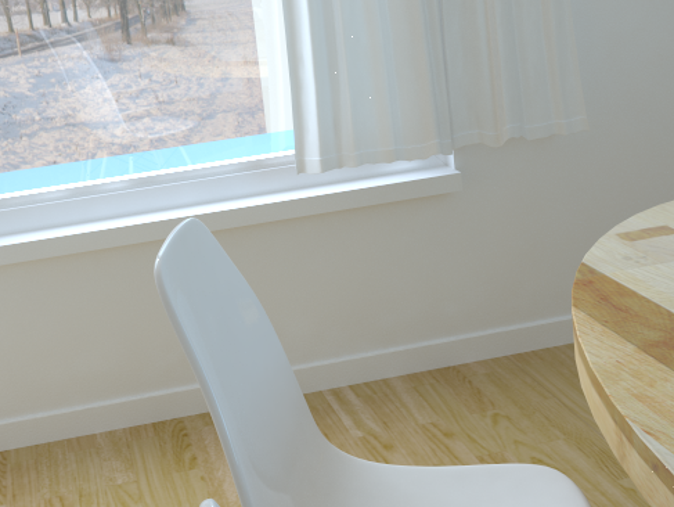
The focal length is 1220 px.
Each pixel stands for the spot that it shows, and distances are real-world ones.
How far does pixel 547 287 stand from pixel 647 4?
2.69 ft

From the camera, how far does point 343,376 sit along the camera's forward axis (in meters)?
3.36

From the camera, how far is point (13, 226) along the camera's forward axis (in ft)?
10.2

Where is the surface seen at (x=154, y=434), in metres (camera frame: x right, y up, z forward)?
(-0.47, -0.46, 3.18)

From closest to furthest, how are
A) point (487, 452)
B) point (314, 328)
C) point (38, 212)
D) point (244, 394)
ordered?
point (244, 394)
point (487, 452)
point (38, 212)
point (314, 328)

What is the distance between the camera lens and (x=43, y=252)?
3.03 meters

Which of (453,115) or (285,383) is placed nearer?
(285,383)

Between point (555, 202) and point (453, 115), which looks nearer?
point (453, 115)

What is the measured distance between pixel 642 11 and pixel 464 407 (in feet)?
3.86

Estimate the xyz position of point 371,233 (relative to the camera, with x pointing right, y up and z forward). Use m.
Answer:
(0.09, 0.06, 3.29)

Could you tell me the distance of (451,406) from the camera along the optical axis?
3.18 metres

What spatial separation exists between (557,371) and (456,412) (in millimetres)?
351

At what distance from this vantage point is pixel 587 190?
11.2 feet

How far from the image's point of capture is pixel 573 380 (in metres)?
3.27

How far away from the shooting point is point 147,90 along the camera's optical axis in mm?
3133

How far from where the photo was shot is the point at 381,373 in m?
3.39

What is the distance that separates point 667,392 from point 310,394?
2040 mm

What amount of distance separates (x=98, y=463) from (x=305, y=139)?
3.12 feet

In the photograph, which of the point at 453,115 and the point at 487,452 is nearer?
the point at 487,452

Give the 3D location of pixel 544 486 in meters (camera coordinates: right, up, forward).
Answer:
(0.28, -0.31, 1.72)

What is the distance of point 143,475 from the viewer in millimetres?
2955

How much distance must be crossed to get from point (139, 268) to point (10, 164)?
1.39ft

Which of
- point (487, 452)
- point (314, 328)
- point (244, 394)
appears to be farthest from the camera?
point (314, 328)
